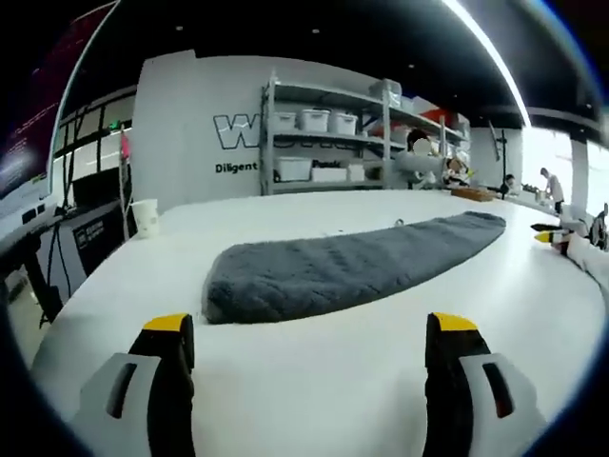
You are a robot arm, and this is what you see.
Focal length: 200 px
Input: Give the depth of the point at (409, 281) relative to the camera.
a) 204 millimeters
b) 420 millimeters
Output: a)
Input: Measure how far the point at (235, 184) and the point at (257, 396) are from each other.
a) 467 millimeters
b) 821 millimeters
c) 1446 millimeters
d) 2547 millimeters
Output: d)
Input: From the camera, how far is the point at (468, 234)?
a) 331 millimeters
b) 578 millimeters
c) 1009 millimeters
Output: a)
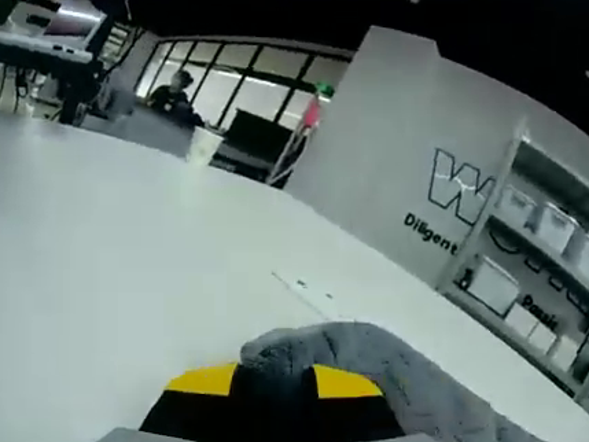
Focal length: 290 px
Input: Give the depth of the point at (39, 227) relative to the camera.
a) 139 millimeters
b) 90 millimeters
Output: a)
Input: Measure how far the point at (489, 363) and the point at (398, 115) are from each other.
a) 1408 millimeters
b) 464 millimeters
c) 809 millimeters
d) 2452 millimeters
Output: d)
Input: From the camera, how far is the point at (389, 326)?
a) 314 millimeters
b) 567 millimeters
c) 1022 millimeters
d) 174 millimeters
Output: a)
